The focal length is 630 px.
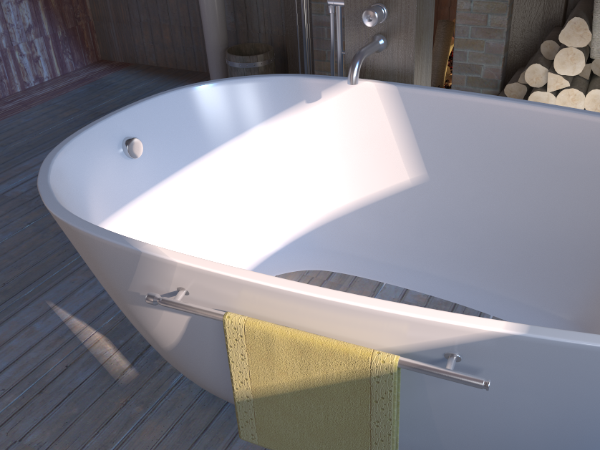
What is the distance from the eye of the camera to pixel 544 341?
104 centimetres

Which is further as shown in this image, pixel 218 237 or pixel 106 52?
pixel 106 52

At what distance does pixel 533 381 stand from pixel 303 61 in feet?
9.35

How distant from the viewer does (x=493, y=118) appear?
2002mm

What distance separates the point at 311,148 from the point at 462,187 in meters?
0.57

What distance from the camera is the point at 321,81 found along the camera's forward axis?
7.38 feet

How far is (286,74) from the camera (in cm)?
229

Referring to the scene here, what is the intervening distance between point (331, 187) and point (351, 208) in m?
0.11

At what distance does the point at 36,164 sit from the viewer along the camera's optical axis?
10.9ft

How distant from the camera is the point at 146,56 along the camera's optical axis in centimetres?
472

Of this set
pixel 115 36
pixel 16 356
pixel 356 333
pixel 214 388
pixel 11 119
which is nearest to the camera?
pixel 356 333

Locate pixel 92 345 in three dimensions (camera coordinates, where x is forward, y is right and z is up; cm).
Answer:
(208, -67, -39)

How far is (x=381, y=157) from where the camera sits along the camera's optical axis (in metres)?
2.24

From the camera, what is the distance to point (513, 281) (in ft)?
6.84

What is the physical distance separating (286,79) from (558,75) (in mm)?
1409

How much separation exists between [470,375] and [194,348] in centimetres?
71

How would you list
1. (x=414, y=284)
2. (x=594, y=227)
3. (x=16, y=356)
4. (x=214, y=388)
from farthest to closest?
(x=414, y=284), (x=16, y=356), (x=594, y=227), (x=214, y=388)

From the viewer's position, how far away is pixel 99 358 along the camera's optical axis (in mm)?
2031

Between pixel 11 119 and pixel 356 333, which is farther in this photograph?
pixel 11 119

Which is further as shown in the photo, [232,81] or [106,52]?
[106,52]

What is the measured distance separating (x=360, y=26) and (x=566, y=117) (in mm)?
766

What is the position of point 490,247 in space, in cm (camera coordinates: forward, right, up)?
(211, 64, -8)

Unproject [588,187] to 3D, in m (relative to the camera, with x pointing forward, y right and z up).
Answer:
(1.89, 0.87, 0.11)
